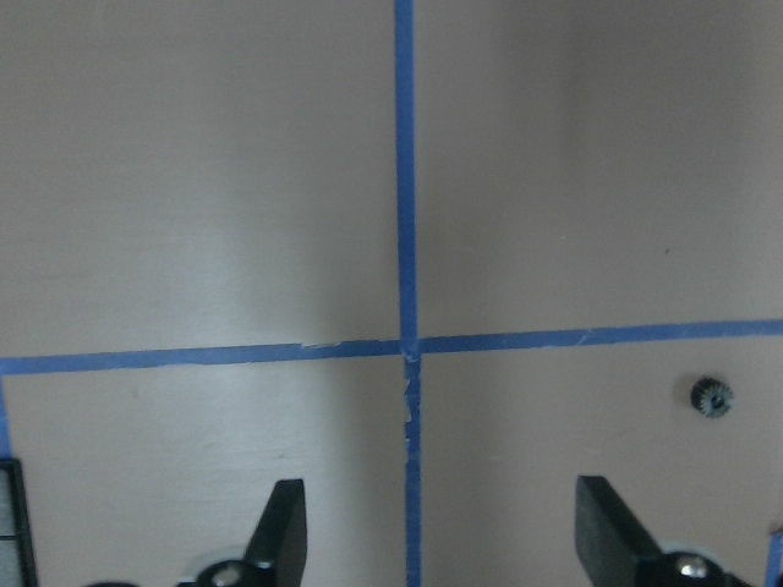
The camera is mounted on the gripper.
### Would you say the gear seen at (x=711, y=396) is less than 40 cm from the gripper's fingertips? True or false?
true

